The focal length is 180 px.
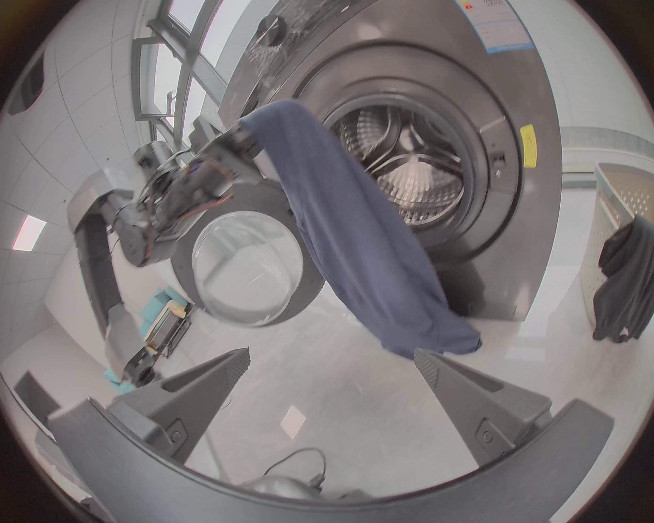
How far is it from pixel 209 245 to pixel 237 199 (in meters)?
0.139

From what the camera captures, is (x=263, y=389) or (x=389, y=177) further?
(x=263, y=389)

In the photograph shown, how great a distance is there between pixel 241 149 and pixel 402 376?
639 mm

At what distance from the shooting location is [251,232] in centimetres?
39.5

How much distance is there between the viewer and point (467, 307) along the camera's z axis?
405 mm

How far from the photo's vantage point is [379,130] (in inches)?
18.04

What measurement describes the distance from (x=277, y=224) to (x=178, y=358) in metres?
2.438

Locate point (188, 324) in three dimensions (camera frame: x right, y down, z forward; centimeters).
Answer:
(-216.5, 99.4, 223.2)

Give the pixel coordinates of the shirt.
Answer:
(355, 239)

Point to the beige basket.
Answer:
(616, 205)

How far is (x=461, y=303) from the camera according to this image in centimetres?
40.8

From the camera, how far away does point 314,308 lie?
90.8 cm

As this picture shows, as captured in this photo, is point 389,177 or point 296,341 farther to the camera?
point 296,341

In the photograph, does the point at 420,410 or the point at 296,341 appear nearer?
the point at 420,410

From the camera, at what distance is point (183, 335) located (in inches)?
83.59

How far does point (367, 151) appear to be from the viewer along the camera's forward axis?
0.548 metres

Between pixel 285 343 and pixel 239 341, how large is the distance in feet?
1.608

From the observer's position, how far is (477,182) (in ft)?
0.662

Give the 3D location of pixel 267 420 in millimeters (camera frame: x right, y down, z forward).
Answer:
(-248, 662, 558)
